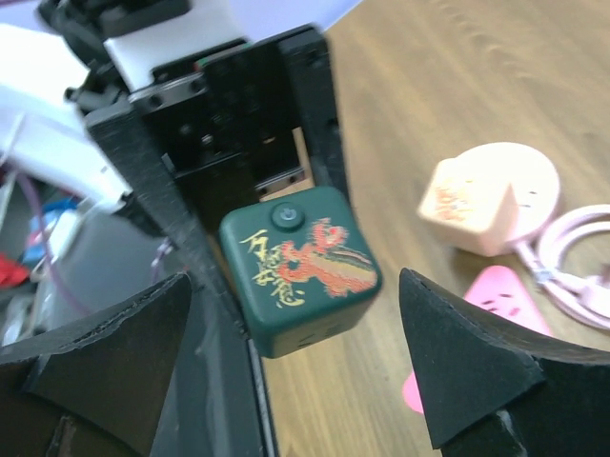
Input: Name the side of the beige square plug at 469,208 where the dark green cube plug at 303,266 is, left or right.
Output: left
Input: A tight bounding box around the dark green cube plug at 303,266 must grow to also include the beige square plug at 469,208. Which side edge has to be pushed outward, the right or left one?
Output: right
